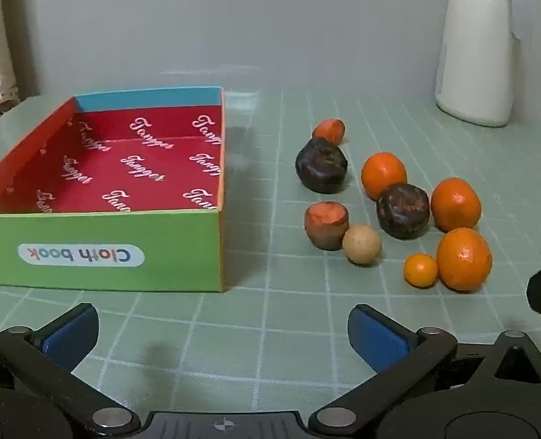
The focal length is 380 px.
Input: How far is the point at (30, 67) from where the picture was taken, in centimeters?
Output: 61.5 centimeters.
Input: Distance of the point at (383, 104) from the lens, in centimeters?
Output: 54.2 centimeters.
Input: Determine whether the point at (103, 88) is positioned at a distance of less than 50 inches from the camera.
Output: Yes.
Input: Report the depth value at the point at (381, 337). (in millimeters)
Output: 114 millimeters.
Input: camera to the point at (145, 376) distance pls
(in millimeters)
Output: 167 millimeters.
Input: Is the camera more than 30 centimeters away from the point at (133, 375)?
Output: No.
